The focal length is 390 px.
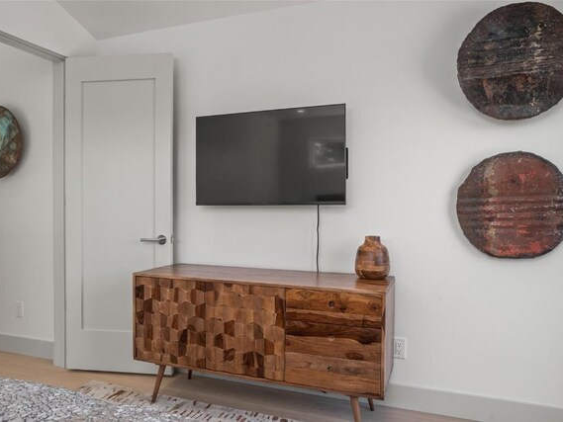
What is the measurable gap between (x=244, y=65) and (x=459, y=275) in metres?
1.83

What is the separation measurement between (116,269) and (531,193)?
2.57 m

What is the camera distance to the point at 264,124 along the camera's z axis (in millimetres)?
2346

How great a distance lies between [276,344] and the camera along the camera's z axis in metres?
1.96

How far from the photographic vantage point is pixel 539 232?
189 centimetres

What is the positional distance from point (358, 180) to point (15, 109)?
109 inches

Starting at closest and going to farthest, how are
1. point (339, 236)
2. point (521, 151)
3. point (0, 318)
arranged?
point (521, 151) < point (339, 236) < point (0, 318)

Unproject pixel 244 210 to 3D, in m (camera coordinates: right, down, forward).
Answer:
(-0.24, -0.01, 2.53)

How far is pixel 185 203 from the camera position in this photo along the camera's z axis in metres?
2.71

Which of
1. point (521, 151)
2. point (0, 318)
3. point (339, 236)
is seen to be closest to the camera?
point (521, 151)

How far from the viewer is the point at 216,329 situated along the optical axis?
6.81 feet

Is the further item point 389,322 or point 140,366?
point 140,366

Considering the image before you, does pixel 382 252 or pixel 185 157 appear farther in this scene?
pixel 185 157

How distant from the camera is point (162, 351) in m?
2.21

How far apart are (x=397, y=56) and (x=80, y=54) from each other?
221 centimetres

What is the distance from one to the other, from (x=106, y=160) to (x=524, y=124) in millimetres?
2570

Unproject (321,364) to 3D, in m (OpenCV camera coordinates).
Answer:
(0.19, 0.74, 1.88)

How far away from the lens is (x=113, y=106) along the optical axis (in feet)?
8.85

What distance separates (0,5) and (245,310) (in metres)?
2.34

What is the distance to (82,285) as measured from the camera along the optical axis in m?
2.77

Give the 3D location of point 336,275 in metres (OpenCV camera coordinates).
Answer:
(0.32, 0.37, 2.22)

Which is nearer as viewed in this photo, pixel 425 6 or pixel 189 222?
pixel 425 6

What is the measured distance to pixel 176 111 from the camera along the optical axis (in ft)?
8.94
